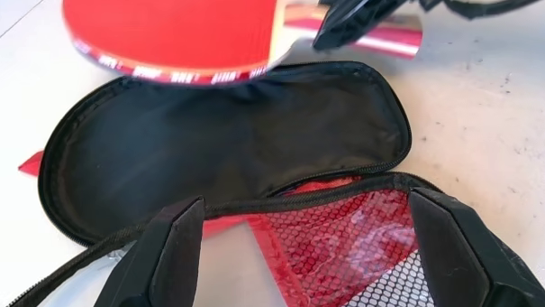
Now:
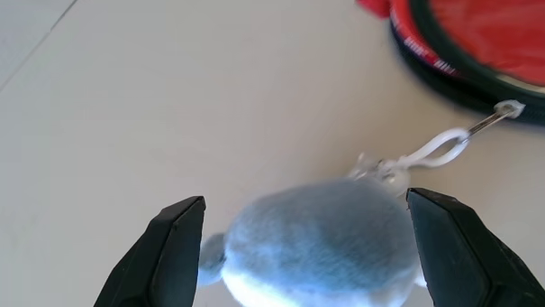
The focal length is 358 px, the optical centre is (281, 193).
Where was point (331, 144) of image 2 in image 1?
hidden
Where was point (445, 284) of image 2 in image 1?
on the gripper
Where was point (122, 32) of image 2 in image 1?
out of view
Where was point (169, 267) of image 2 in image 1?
on the gripper
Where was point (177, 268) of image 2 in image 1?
on the gripper
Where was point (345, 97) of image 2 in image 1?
hidden
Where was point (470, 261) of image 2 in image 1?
on the gripper
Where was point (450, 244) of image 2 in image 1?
on the gripper
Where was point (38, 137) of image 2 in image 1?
out of view
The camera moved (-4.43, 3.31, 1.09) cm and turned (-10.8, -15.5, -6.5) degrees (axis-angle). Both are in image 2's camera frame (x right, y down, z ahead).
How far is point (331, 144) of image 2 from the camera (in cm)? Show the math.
In image 1: hidden, so can't triangulate
Estimated depth ≈ 22.0 cm
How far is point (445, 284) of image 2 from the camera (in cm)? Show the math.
In image 1: it moves with the camera, so can't triangulate
Estimated depth ≈ 9.5 cm
